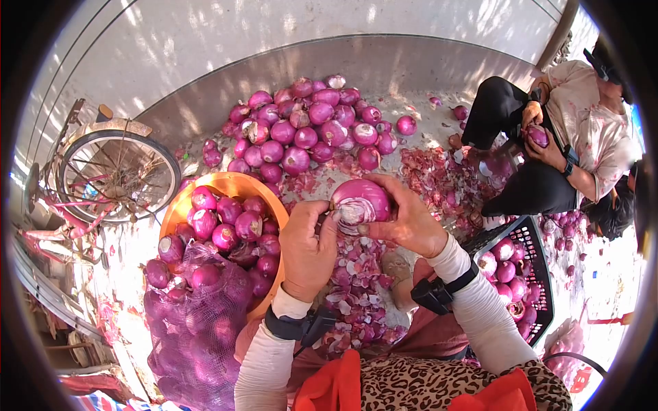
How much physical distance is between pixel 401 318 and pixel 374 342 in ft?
0.430

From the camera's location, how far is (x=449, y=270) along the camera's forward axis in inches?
9.38

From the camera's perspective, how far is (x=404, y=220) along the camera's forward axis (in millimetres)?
245

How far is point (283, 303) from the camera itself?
0.784ft

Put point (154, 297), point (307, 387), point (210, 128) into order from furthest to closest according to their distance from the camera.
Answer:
1. point (210, 128)
2. point (154, 297)
3. point (307, 387)

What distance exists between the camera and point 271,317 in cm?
23.5

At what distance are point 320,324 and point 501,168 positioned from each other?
42.80 inches

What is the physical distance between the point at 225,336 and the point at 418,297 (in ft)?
1.430

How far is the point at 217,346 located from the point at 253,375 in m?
0.224

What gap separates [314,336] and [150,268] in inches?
22.14

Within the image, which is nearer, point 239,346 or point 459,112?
point 239,346

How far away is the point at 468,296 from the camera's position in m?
0.233

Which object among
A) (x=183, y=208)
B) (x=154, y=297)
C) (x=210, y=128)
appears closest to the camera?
(x=154, y=297)

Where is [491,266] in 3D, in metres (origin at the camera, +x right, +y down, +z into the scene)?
(0.508, 0.188, 0.491)

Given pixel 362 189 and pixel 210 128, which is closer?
pixel 362 189

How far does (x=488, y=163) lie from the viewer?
817 millimetres

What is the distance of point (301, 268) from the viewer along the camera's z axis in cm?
23.4

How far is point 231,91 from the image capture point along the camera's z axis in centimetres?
73.4

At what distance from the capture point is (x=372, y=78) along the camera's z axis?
843mm

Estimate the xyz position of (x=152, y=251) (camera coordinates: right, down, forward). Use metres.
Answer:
(-0.900, 0.230, 0.771)

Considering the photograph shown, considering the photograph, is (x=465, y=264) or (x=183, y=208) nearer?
(x=465, y=264)

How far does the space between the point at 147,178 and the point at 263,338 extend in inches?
46.28

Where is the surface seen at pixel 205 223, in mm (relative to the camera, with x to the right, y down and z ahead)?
(-363, 49, 539)
